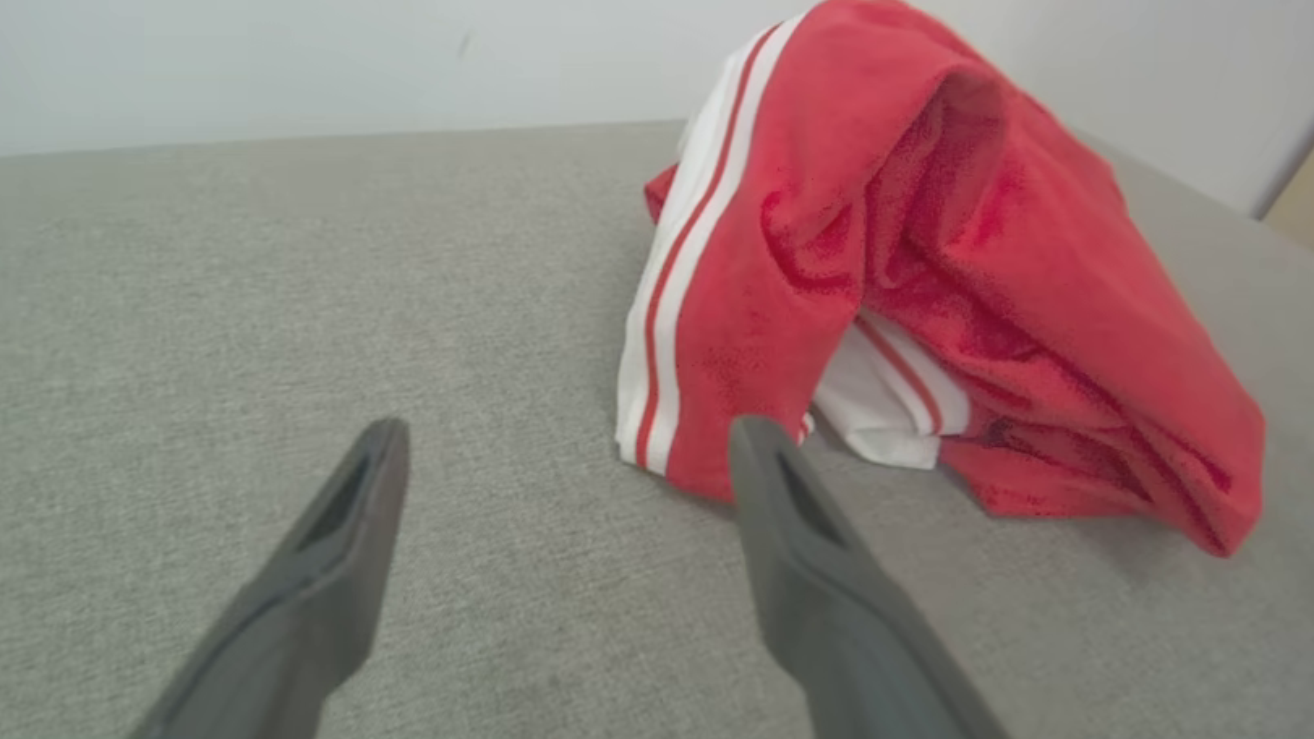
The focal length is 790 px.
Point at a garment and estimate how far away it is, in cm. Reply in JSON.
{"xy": [908, 277], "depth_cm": 21.4}
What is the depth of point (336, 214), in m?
0.319
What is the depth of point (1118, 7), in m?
0.780
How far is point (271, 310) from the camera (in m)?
0.261
